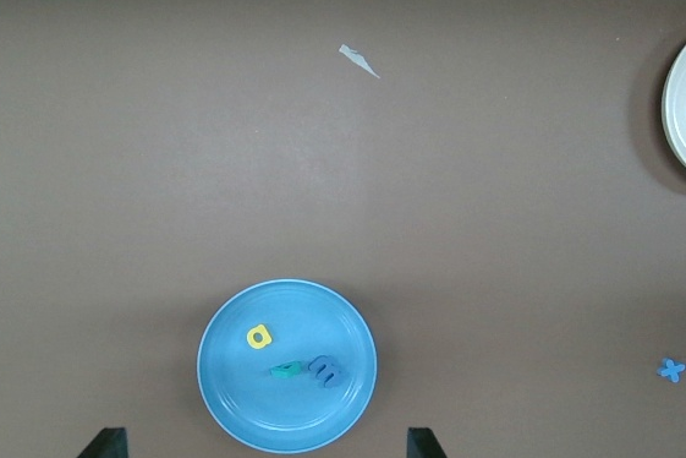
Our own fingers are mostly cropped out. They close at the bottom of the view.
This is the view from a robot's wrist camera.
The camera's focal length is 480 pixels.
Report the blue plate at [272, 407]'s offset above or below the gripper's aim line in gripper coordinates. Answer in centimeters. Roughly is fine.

Move 14 cm down.

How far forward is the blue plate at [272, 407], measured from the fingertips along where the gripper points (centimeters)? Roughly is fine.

Looks like 37 cm.

